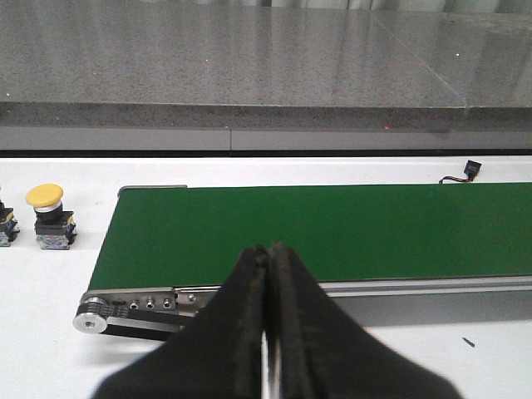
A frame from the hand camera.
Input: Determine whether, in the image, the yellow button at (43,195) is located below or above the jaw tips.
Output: above
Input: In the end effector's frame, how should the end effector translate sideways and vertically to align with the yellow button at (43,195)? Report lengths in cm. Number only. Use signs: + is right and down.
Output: (-24.3, 10.3)
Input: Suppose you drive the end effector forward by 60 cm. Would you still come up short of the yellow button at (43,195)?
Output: nope
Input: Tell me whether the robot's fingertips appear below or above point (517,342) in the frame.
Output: above
